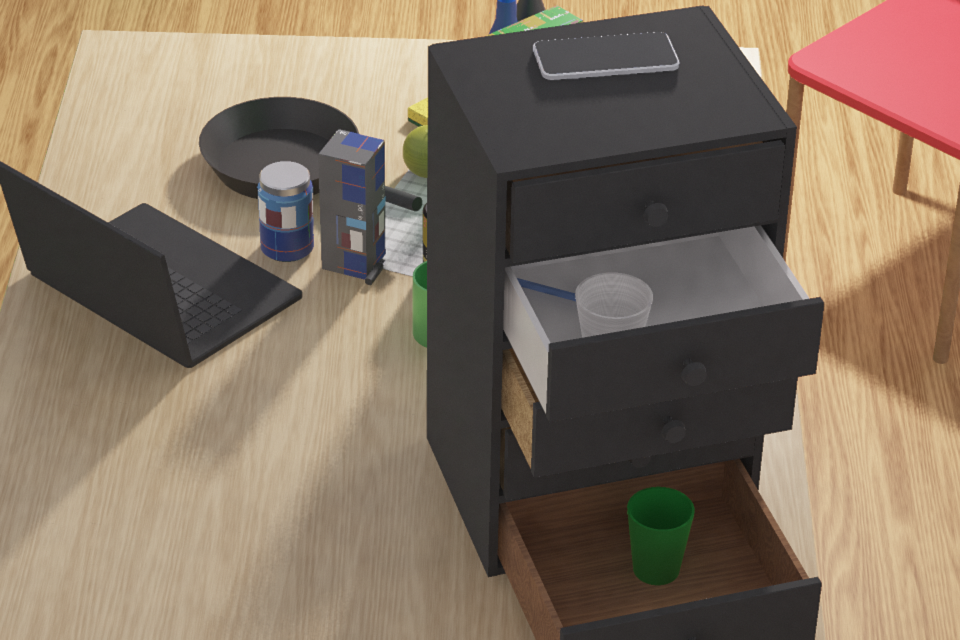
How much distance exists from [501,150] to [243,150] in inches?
44.35

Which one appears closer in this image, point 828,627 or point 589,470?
point 589,470

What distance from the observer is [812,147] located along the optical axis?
17.091 feet

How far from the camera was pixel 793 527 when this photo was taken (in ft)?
10.598

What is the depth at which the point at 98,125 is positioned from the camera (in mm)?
3943

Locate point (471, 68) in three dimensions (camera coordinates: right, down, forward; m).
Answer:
(-0.010, -0.289, 2.963)

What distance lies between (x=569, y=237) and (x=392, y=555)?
540 mm

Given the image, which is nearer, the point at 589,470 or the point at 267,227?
the point at 589,470

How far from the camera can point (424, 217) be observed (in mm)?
3577

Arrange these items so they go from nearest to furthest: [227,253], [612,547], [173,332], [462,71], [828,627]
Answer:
[462,71]
[612,547]
[173,332]
[227,253]
[828,627]

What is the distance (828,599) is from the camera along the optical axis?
4152 mm

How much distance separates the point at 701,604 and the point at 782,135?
54.3cm

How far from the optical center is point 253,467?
330.7cm

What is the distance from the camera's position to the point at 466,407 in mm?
3112

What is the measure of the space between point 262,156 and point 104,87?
1.067 ft

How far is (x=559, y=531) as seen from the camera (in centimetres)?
319.6

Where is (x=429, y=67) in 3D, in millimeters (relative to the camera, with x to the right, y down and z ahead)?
(-59, -295, 3010)

